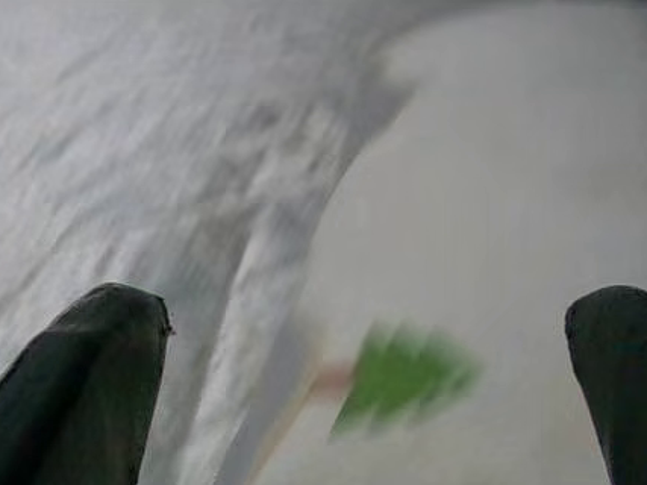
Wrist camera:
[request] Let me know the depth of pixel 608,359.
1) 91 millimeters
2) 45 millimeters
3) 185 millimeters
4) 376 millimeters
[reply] 1)
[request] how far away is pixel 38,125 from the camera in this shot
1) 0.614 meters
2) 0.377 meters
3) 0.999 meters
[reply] 1)
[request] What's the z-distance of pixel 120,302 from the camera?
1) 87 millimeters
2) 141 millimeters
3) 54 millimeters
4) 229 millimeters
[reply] 1)
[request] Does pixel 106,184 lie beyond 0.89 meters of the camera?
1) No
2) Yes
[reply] 1)
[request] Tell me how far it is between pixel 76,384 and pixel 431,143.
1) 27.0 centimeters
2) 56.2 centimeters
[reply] 1)
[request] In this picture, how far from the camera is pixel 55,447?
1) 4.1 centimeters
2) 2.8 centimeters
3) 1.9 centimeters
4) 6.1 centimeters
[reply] 4)
